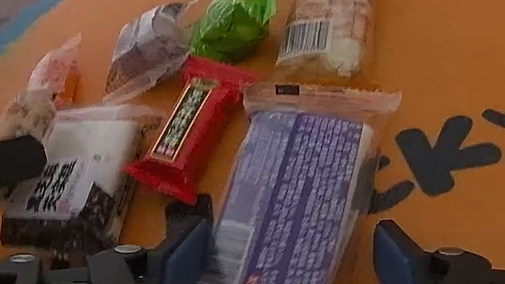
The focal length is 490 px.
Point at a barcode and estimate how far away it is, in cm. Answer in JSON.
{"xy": [308, 35], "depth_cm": 21.0}
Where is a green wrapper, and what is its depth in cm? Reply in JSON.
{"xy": [235, 23], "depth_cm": 22.6}
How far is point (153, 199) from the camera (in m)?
0.20
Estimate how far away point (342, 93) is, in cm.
17.6
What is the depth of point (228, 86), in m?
0.22
